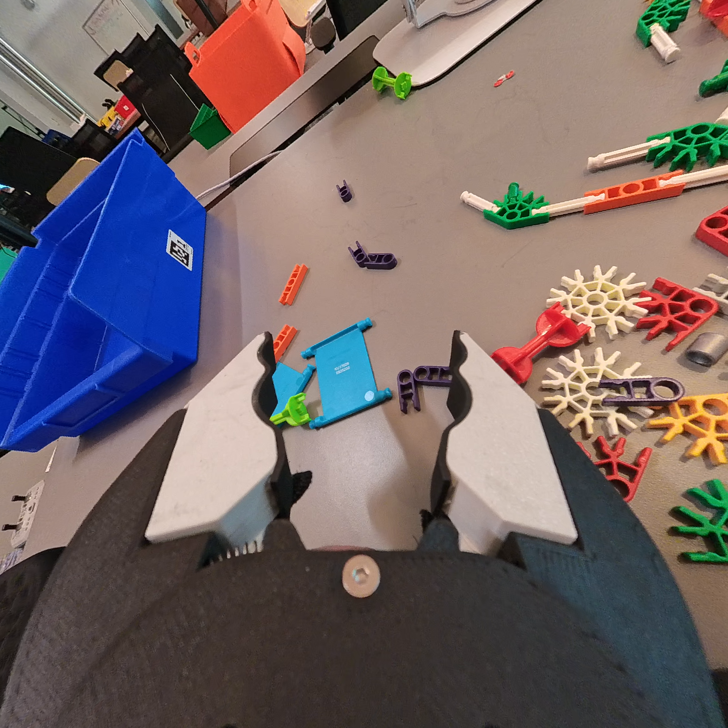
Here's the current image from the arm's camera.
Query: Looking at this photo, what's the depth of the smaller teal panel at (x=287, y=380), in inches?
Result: 8.6 inches from the camera.
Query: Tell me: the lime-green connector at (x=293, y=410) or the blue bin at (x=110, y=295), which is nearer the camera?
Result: It looks like the lime-green connector is nearer.
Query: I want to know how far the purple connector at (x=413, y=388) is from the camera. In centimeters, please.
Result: I'd estimate 16.4 centimeters.
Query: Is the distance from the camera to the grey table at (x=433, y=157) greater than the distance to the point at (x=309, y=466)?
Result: yep
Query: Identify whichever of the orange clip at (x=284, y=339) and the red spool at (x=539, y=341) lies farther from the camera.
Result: The orange clip.
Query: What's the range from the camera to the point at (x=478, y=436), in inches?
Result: That's 3.1 inches.
